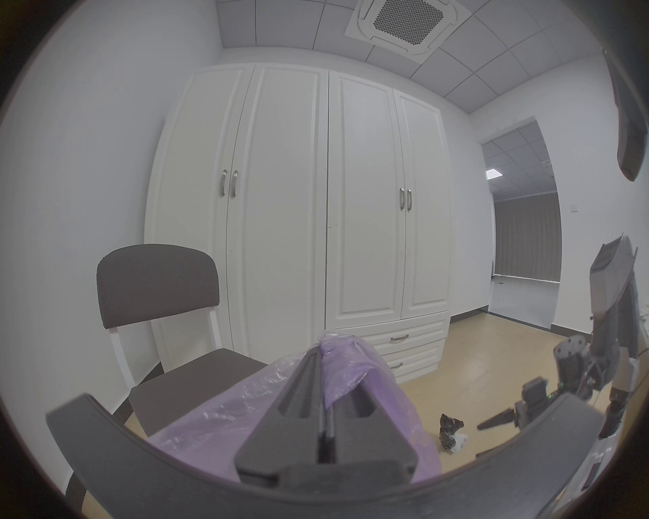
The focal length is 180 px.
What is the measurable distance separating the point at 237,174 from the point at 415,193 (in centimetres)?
83.5

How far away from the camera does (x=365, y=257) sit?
758 millimetres

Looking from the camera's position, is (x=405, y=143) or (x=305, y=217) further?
(x=405, y=143)

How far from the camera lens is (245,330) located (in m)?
0.658

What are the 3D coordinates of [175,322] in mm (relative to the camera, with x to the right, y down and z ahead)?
(-632, 268, 583)

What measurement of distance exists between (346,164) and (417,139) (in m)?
0.509

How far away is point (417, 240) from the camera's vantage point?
2.692 feet

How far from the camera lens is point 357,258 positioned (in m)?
0.750

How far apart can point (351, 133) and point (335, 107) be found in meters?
0.164

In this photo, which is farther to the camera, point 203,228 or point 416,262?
point 416,262

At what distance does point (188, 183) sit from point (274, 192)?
372 millimetres

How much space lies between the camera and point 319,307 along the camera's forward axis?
72.3cm

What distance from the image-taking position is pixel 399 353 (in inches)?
32.90

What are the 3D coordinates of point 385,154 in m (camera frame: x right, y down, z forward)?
(0.300, -0.521, 0.754)

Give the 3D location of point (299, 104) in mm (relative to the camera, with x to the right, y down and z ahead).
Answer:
(-116, -725, 646)

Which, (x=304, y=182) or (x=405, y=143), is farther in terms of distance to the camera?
(x=405, y=143)

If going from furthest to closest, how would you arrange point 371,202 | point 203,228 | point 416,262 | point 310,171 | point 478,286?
point 478,286 → point 416,262 → point 371,202 → point 310,171 → point 203,228

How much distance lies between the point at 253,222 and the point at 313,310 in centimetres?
43.3

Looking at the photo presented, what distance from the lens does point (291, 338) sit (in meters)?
0.703

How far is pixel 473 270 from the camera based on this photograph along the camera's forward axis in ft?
5.531

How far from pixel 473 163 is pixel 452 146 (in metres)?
0.452

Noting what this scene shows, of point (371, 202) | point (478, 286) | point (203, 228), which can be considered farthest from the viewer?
point (478, 286)

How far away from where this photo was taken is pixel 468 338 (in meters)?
1.280
